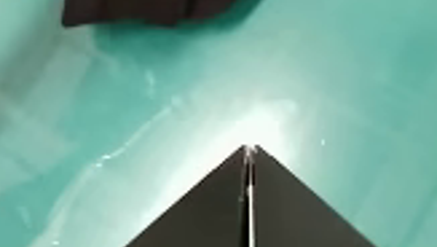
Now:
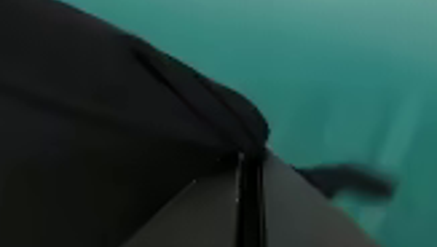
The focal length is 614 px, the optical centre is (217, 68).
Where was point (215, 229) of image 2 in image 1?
on the gripper
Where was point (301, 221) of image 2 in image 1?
on the gripper
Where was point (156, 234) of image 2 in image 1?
on the gripper
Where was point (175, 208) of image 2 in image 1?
on the gripper
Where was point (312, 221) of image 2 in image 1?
on the gripper
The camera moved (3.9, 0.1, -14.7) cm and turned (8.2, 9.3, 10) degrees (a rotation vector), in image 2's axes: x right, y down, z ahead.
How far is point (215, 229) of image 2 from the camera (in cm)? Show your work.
Match in image 1: it moves with the camera, so can't triangulate
Depth ≈ 11.8 cm
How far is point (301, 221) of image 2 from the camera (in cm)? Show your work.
Match in image 1: it moves with the camera, so can't triangulate
Depth ≈ 11.8 cm
